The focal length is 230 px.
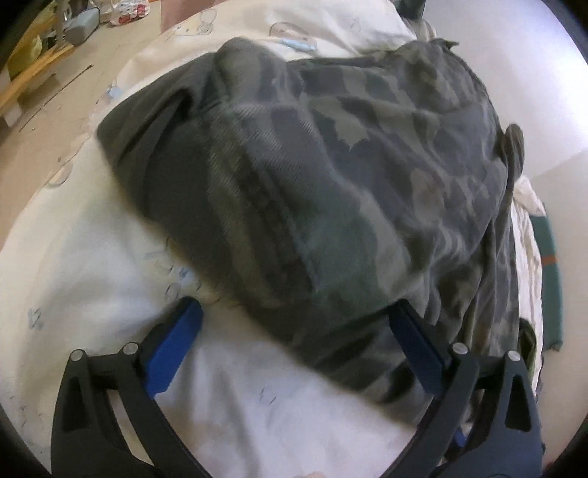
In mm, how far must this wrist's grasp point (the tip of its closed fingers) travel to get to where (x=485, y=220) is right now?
180

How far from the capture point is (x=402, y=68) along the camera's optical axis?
0.165 metres

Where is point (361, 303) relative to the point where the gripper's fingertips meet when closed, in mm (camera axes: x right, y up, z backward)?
(30, 5, 37)

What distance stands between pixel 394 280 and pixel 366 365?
0.050 m

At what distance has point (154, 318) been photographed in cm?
8.8

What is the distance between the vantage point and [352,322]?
98 millimetres

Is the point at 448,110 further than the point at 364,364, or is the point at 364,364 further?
the point at 448,110

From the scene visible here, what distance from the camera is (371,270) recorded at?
0.092 metres

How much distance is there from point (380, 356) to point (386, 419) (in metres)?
0.059

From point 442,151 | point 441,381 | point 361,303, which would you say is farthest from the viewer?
point 442,151

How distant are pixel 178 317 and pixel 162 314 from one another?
0.019m

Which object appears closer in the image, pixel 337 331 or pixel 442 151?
pixel 337 331

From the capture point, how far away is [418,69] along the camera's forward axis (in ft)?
0.539

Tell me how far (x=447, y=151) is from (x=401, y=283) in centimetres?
13.0

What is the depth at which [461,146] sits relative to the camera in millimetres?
151

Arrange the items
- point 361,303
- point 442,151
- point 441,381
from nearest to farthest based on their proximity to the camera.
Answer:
point 441,381 < point 361,303 < point 442,151

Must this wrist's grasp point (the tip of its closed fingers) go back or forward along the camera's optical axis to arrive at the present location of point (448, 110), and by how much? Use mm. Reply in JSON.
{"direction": "forward", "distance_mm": 30}

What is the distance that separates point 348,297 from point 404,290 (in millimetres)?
33

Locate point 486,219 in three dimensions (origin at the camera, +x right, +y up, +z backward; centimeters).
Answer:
(17.6, 1.5, -15.0)

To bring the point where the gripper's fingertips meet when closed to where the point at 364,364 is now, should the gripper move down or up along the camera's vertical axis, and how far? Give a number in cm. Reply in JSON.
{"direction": "down", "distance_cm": 3.5}

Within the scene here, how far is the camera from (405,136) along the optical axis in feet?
0.459

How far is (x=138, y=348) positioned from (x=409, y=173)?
0.172m

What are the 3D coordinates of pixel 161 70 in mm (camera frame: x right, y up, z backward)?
(-107, 133, -122)

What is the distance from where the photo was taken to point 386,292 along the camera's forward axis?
0.314 ft

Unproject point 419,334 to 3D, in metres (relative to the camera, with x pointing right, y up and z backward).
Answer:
(0.051, -0.040, -0.076)

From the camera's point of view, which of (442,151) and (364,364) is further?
(442,151)

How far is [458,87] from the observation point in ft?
0.556
